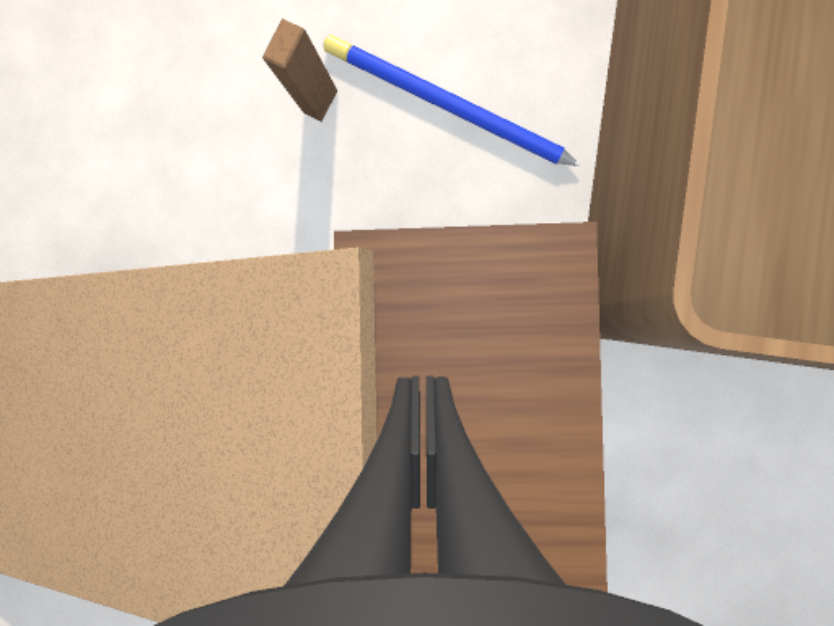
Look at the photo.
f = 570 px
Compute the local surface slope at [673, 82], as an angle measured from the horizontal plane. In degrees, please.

90

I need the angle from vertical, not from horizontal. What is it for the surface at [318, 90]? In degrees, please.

0

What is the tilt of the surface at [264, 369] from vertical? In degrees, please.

68

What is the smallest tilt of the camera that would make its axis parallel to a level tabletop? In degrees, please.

85

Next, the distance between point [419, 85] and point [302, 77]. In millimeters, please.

54

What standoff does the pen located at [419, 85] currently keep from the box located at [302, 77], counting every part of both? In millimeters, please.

13

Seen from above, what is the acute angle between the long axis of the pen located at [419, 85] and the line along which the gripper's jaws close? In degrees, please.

28

